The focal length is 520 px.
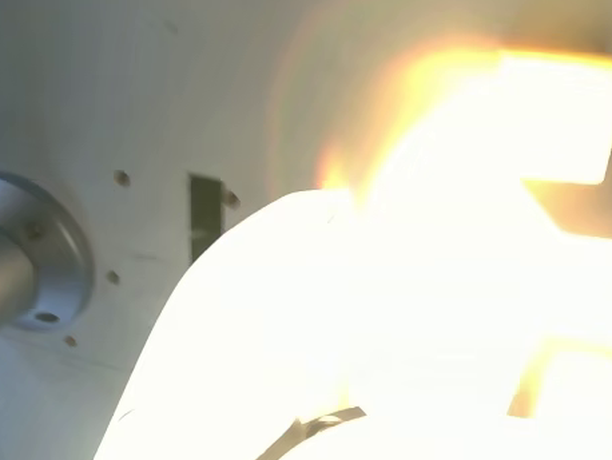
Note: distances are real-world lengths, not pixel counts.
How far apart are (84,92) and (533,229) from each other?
0.24 metres

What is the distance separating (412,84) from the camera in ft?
0.76

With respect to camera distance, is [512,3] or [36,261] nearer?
[512,3]

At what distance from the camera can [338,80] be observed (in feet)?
0.79

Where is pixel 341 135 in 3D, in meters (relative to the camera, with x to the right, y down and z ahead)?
(0.017, -0.045, 0.250)

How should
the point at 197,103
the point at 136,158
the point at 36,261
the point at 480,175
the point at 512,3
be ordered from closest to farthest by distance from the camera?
the point at 512,3, the point at 480,175, the point at 197,103, the point at 136,158, the point at 36,261

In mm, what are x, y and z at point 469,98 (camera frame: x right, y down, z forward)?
(72, -58, 226)

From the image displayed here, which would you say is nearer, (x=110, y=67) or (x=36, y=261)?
(x=110, y=67)

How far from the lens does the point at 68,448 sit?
0.41m

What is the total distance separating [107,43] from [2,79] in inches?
2.87

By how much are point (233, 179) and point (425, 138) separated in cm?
10.2

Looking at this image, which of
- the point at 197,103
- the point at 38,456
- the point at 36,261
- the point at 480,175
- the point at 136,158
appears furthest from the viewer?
the point at 38,456

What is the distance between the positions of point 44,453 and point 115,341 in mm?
152

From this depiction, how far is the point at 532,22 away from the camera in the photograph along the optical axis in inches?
8.18

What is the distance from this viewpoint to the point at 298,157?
261 mm

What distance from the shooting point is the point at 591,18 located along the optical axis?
20.1 cm

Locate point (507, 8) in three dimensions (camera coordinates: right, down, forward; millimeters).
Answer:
(82, -90, 209)

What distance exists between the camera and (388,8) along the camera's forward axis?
22.3 centimetres

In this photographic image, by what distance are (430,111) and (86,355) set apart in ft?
0.92

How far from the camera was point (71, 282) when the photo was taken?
1.065ft

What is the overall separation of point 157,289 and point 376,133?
16.6cm

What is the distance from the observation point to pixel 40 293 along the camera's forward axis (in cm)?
32.1
